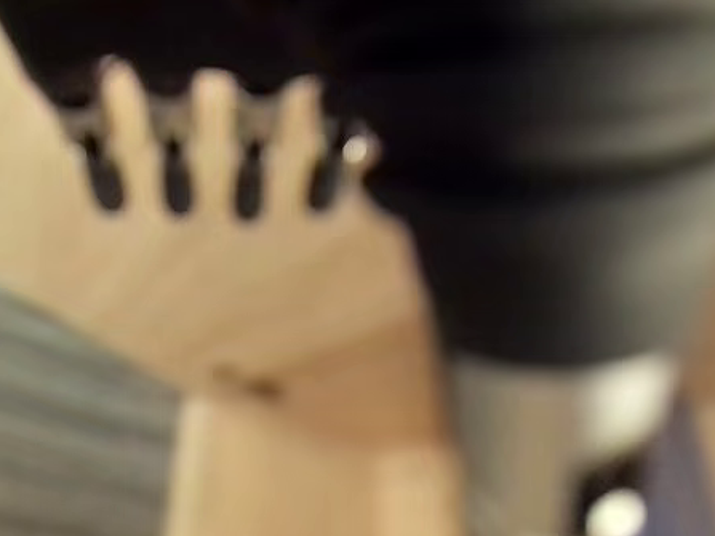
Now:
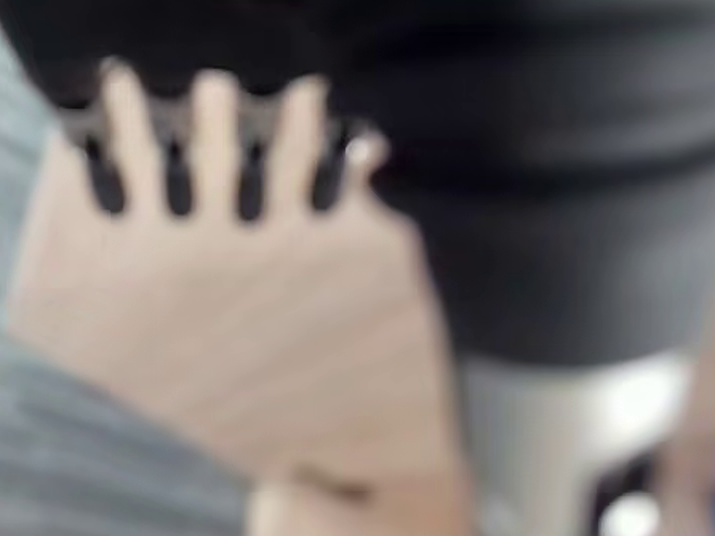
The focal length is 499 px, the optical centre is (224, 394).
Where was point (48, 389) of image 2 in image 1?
out of view
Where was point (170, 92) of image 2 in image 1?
on the gripper
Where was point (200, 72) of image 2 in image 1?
on the gripper
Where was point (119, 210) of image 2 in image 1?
on the gripper
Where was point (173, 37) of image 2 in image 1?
on the gripper
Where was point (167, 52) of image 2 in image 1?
on the gripper
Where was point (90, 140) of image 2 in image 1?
on the gripper
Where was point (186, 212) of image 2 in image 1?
on the gripper
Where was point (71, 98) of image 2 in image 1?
on the gripper
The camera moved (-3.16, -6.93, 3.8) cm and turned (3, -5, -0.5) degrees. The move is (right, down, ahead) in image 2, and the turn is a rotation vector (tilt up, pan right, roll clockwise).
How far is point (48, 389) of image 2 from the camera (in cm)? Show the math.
In image 1: out of view, so can't triangulate
Depth ≈ 53.2 cm
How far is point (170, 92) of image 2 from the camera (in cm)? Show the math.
In image 1: it moves with the camera, so can't triangulate
Depth ≈ 9.0 cm
